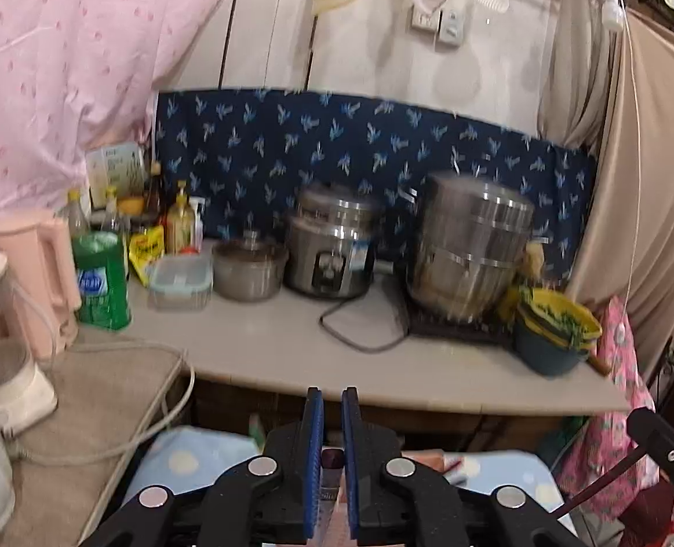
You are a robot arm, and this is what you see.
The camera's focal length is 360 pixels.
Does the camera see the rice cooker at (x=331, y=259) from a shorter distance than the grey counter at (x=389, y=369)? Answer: no
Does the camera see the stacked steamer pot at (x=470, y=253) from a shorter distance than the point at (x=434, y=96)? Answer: yes
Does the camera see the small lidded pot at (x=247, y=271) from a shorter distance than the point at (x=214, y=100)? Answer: yes
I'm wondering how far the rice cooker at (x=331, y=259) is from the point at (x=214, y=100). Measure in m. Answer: 0.630 m
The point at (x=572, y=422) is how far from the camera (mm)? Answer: 807 mm
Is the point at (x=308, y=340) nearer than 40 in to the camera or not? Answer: yes
